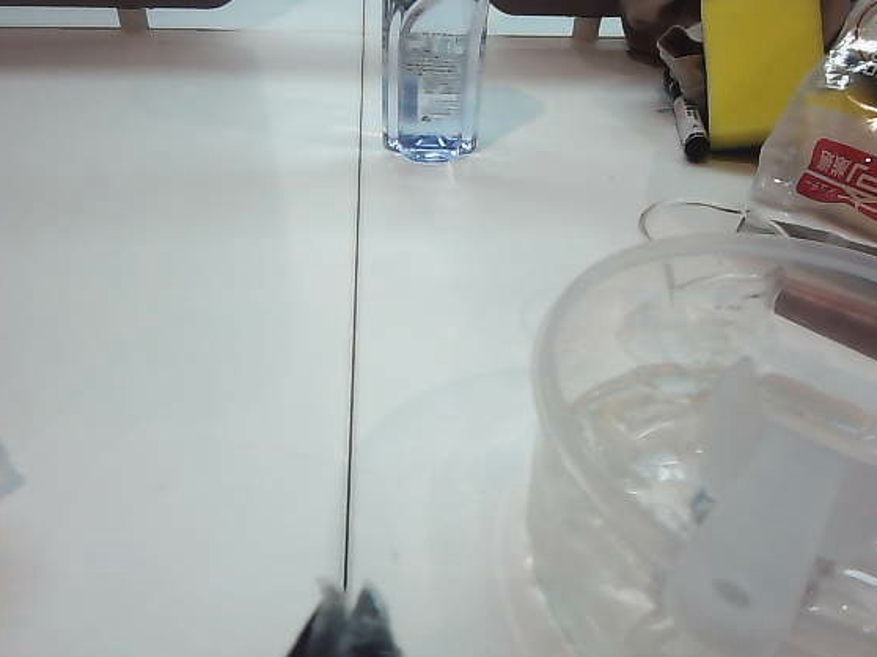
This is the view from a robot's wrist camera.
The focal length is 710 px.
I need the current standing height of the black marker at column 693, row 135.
The black marker at column 693, row 135 rises 1.6cm from the table.
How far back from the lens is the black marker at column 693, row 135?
The camera sees the black marker at column 693, row 135 at a depth of 45.9cm.
